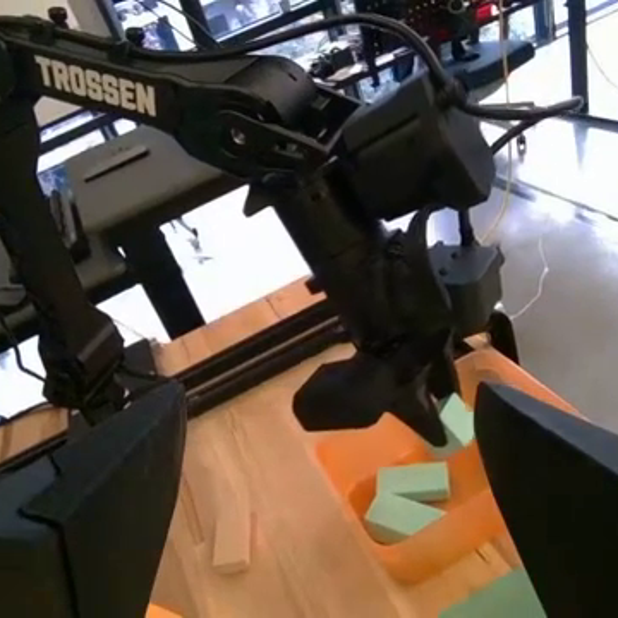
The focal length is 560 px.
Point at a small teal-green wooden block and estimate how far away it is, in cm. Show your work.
Location: (416, 481)
Endpoints: (376, 481), (448, 481)
Apparent size = 448 - 376 = 72 px
Actual size: about 6.1 cm
Depth = focal length * actual size / apparent size = 560 * 6.1 / 72 = 47.4 cm
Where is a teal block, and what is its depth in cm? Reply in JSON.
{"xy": [503, 591], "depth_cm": 39.9}
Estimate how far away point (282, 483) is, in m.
0.55
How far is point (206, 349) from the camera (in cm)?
77.4
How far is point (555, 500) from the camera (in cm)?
8.0
